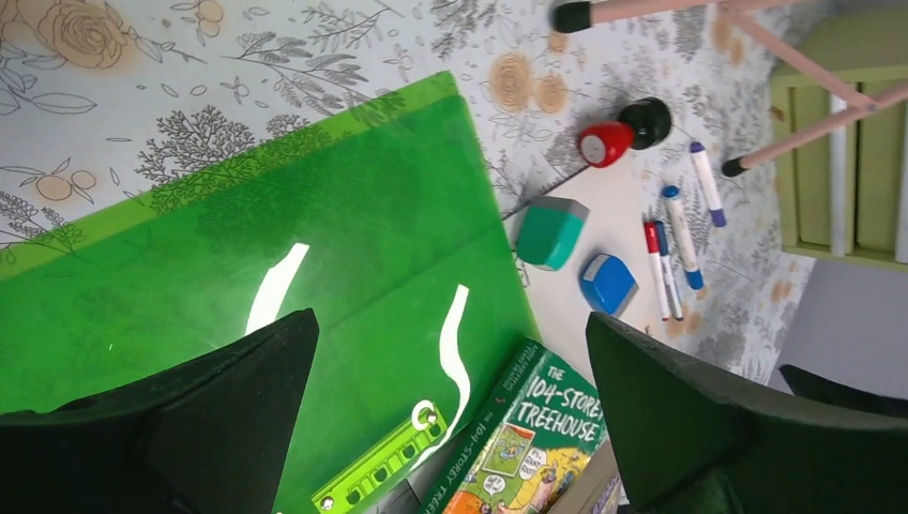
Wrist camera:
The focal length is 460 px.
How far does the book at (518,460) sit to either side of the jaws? Compared with the fingertips, the book at (518,460) sits off to the side by 5.1 centimeters to the right.
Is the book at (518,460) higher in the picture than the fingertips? No.
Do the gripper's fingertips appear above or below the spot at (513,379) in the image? In the image, the gripper's fingertips are above the spot at (513,379).
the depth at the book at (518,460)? The book at (518,460) has a depth from the camera of 35.5 centimeters.
